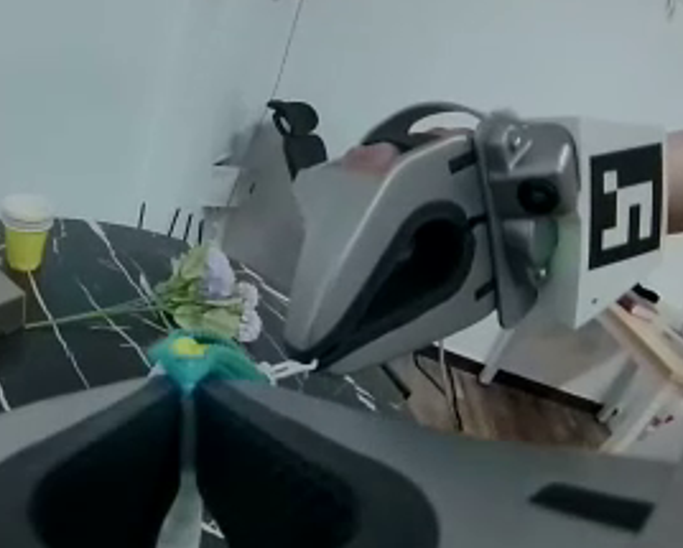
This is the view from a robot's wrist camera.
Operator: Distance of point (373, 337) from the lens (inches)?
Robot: It's about 6.7 inches away.
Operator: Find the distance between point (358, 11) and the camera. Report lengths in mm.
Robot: Looks like 1549 millimetres.
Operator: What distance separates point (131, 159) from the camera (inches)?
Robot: I'd say 37.8 inches.
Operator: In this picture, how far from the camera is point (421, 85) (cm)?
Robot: It's 169.4 centimetres away.
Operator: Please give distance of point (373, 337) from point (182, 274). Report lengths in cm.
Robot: Around 40.3 centimetres.
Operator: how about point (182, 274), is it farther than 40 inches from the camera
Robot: no
